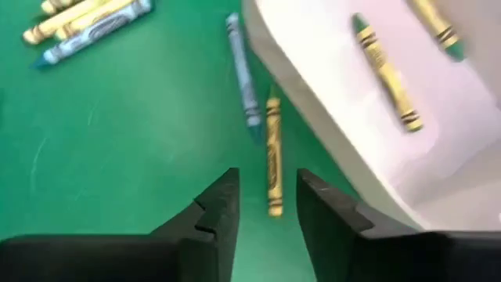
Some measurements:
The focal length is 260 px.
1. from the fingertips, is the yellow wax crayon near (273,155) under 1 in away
no
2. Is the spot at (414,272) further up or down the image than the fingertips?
down
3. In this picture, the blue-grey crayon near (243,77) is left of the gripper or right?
left
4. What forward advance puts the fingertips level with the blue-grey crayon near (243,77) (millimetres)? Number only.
80
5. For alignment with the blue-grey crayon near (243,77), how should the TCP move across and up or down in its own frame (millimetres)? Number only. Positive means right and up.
[-14, 33]
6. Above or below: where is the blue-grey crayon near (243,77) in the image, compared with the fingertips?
above
